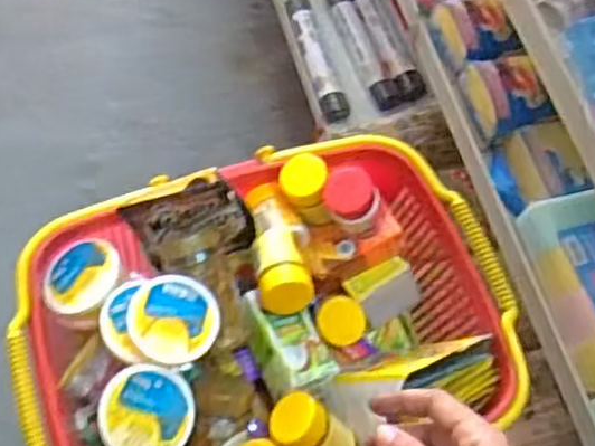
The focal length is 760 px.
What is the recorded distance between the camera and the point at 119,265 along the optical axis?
0.673 meters

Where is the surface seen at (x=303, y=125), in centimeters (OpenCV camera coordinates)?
(1.2, -20.8, 162.0)

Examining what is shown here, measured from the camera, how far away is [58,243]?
688 mm

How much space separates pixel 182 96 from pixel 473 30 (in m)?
0.682

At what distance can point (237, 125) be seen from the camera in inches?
59.93

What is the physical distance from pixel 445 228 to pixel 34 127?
1.030m

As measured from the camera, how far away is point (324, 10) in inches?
55.20

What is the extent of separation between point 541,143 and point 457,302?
0.295 metres

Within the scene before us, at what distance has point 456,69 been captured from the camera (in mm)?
1019

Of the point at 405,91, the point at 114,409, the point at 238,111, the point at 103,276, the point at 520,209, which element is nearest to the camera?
the point at 114,409

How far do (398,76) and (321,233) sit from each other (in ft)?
2.217

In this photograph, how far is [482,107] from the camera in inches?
39.09

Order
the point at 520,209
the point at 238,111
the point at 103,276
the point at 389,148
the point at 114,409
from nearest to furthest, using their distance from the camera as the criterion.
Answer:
the point at 114,409 < the point at 103,276 < the point at 389,148 < the point at 520,209 < the point at 238,111

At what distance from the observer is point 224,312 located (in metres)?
0.661

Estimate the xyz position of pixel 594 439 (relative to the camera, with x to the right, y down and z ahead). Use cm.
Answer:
(31.4, 22.9, 88.4)

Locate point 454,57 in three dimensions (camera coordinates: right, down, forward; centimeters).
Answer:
(20.7, -22.1, 102.0)

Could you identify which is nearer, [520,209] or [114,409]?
[114,409]

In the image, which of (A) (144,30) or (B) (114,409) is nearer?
(B) (114,409)

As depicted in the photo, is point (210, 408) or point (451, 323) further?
point (451, 323)

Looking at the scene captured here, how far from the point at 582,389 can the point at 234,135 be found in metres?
0.844

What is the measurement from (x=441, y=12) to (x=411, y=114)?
0.267 m

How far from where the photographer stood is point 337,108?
129.3cm

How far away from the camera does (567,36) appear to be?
2.543ft
